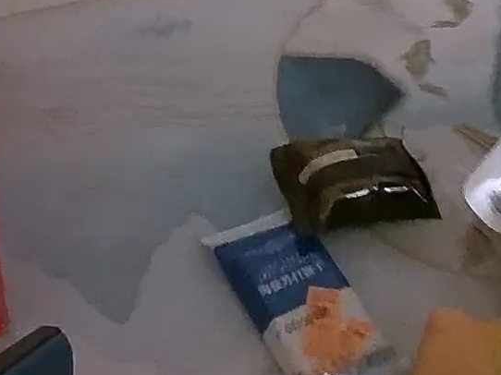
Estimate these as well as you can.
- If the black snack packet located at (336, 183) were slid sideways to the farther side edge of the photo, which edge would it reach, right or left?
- Left
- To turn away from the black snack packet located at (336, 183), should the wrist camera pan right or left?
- Left
